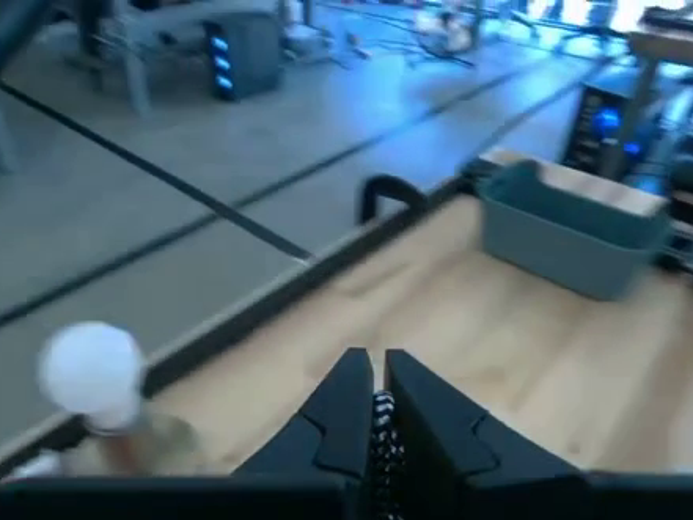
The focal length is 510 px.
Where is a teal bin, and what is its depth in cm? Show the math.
Pixel: (574, 241)
Endpoints: (483, 201), (651, 261)
Apparent span = sqrt((651 - 483)**2 + (261 - 201)**2) = 178 px
Physical span ~ 19.3 cm
Depth = focal length * physical span / apparent span = 510 * 19.3 / 178 = 55.3 cm
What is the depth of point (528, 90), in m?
3.986
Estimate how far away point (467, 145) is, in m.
3.166
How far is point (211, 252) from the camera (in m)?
2.258
